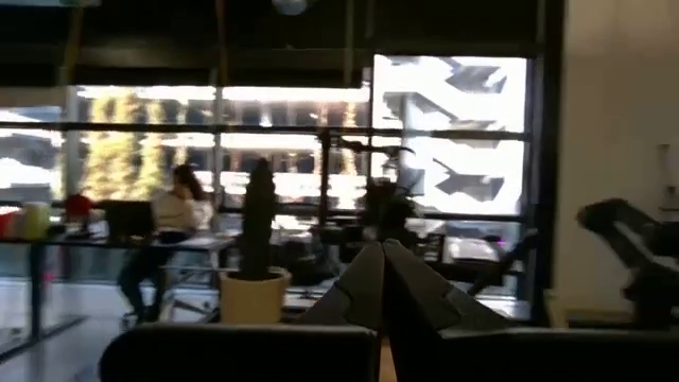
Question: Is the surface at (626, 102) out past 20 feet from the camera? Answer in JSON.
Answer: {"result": false}

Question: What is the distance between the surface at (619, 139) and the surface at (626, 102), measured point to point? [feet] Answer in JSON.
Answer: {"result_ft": 0.9}

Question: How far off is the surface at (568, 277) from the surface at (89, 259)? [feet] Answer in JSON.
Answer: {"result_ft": 14.3}

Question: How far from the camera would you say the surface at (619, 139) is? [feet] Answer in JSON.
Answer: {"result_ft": 8.6}

